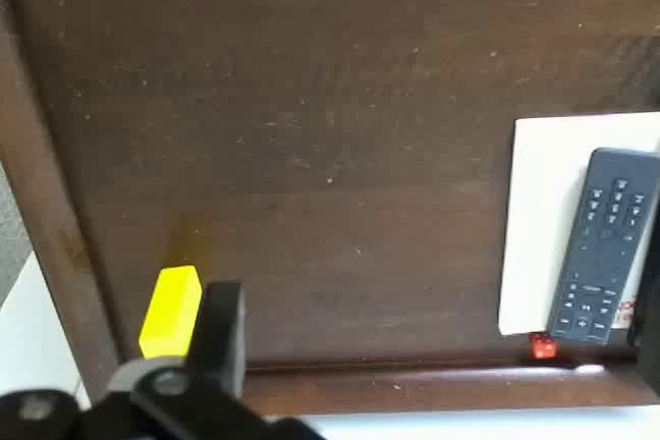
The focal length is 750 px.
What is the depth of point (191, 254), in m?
0.580
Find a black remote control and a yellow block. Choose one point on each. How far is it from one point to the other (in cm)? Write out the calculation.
Black remote control: pixel (621, 180), depth ≈ 48.9 cm
Yellow block: pixel (177, 290), depth ≈ 57.4 cm
Difference across the image ≈ 31.4 cm
Depth difference = 57.4 - 48.9 = 8.5 cm
Total distance = sqrt(difference across the image^2 + depth difference^2) = sqrt(31.4^2 + 8.5^2) = 32.5 cm
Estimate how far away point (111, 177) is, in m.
0.543
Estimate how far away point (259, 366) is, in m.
0.646
